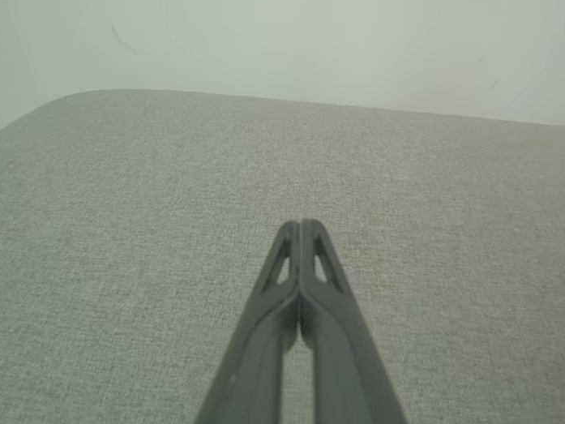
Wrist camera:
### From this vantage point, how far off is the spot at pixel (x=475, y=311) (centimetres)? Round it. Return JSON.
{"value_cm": 22}

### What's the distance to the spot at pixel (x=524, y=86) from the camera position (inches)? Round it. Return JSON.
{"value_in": 24}

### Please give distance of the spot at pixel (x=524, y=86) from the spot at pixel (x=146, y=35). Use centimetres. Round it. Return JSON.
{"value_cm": 62}

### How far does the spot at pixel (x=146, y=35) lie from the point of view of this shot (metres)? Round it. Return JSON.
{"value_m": 0.63}

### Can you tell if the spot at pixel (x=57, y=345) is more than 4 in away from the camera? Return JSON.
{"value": true}

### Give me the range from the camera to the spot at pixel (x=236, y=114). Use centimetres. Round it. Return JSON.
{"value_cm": 43}

